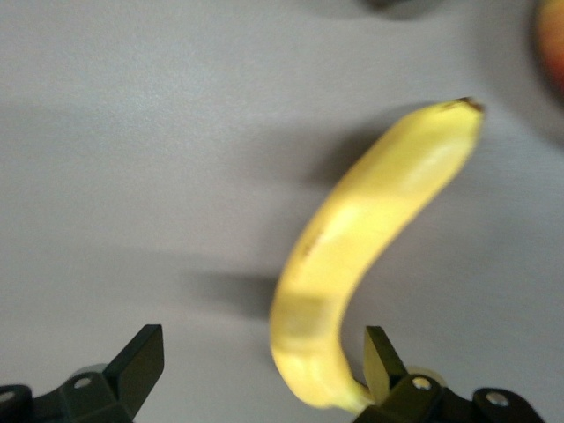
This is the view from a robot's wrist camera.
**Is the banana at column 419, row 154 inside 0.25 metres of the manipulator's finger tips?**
Yes.

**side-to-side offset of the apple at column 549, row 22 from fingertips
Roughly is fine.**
Approximately 5 inches to the right.

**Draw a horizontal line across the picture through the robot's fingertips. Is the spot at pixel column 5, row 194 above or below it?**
In the picture, the spot at pixel column 5, row 194 is above the robot's fingertips.

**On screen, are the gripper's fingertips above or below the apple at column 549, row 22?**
In the picture, the gripper's fingertips are below the apple at column 549, row 22.

